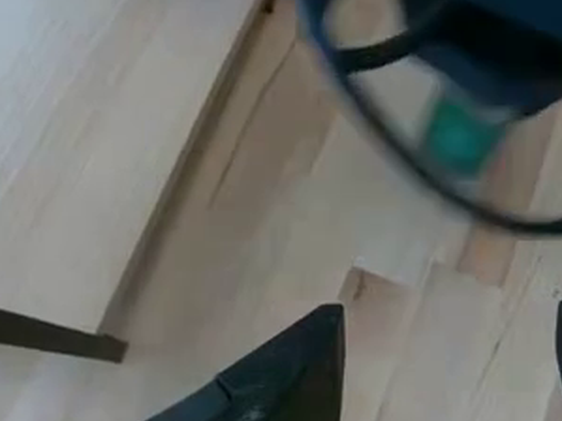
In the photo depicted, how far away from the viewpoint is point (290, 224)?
0.356m

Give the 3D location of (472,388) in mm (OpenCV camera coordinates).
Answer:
(105, 98, 320)

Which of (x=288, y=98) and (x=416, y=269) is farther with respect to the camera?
(x=288, y=98)

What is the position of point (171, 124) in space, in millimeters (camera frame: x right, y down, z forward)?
(-54, -44, 330)

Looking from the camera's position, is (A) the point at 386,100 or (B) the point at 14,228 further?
(A) the point at 386,100

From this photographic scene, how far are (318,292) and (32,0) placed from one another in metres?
0.220

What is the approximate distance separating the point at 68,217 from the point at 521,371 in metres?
0.250

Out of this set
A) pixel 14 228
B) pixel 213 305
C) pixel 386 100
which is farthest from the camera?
pixel 386 100

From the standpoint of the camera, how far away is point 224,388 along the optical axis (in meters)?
0.074

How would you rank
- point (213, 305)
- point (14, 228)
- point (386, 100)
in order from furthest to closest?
point (386, 100), point (213, 305), point (14, 228)

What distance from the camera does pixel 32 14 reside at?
353 millimetres

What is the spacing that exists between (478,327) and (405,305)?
1.72 inches

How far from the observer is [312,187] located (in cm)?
36.2

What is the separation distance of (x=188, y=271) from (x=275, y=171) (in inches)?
2.97

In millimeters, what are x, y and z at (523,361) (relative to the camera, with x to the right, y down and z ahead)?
(136, 85, 323)

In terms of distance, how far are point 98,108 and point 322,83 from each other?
0.131m

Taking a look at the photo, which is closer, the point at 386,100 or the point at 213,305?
the point at 213,305

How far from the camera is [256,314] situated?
340mm

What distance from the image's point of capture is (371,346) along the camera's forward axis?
0.331m

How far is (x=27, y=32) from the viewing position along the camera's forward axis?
0.349 m

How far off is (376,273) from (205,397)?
280 millimetres

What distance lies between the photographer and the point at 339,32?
0.396m

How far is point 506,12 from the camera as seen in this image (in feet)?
0.441
